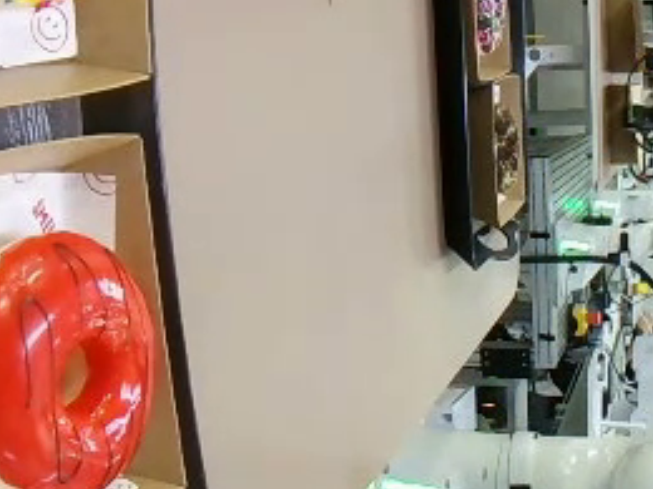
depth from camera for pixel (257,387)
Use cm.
50.3
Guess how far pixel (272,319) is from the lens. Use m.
0.527
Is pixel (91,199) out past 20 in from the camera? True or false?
false
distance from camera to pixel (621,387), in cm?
283.4
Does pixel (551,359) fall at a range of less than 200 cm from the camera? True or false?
false
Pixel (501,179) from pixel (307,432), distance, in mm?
438
